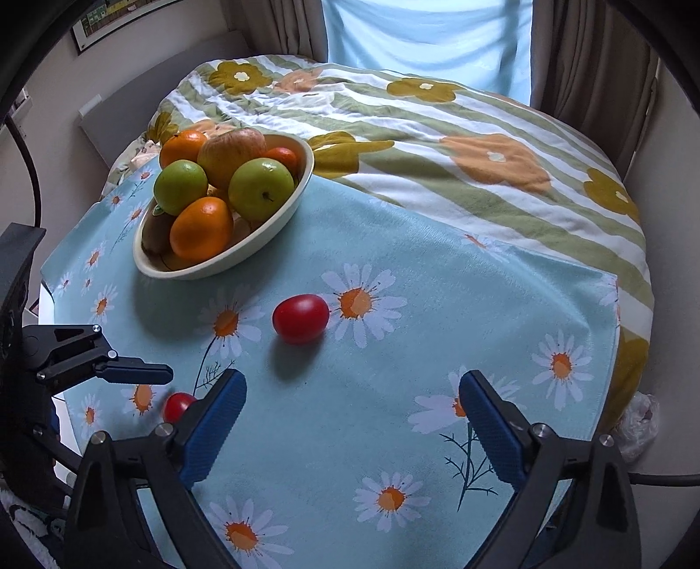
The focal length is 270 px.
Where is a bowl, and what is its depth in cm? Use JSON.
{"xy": [149, 265], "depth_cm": 18.9}
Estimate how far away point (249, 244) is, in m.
0.175
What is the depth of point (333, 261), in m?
0.198
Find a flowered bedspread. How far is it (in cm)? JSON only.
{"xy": [351, 459], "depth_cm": 13.4}
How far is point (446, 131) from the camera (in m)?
0.585
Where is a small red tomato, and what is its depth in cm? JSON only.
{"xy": [300, 318], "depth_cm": 15.4}
